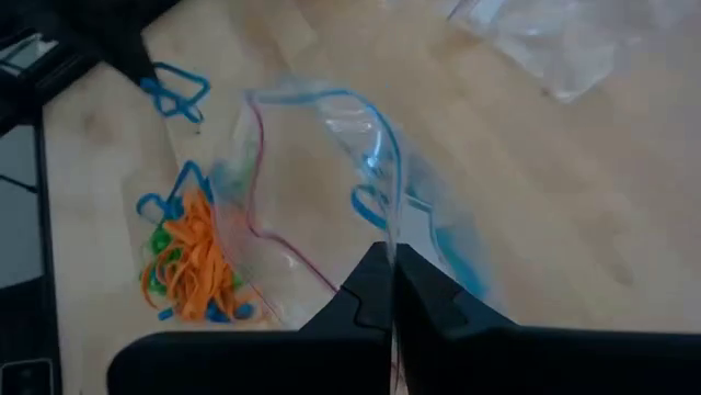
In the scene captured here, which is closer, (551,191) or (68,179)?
(551,191)

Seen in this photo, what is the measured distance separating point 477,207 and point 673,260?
128 mm

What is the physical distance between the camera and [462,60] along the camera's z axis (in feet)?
1.081

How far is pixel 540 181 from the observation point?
27.5 centimetres

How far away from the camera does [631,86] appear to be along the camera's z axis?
274 millimetres

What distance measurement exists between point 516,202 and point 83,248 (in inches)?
18.75

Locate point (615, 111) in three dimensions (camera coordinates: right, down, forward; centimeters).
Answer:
(20.2, -6.8, 27.2)

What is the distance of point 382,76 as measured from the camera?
13.97 inches

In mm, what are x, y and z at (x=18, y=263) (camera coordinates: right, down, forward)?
(-425, 82, 446)

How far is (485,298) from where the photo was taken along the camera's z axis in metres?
0.263

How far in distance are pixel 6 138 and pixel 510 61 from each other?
0.724 meters

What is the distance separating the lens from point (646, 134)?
10.25 inches

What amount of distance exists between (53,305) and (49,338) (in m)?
0.039

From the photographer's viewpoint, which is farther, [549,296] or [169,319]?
[169,319]

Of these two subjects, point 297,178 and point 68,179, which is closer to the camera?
point 297,178

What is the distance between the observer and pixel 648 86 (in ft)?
0.884

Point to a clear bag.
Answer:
(330, 198)

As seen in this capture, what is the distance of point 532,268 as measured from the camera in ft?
0.848
